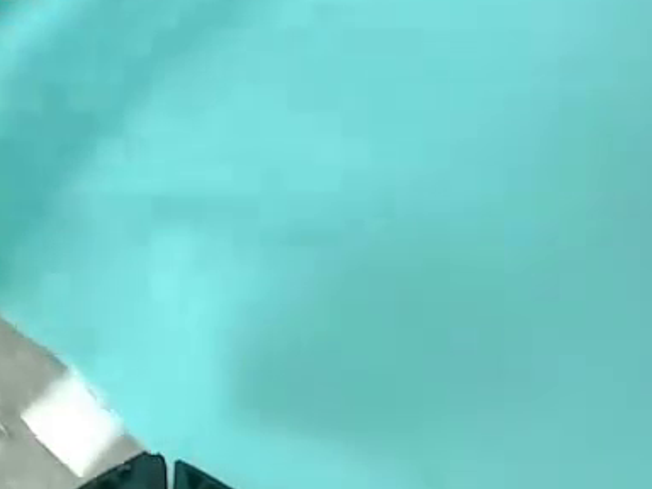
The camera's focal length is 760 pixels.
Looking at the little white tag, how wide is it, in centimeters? approximately 2.1 centimeters
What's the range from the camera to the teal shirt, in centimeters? approximately 14.3 centimeters
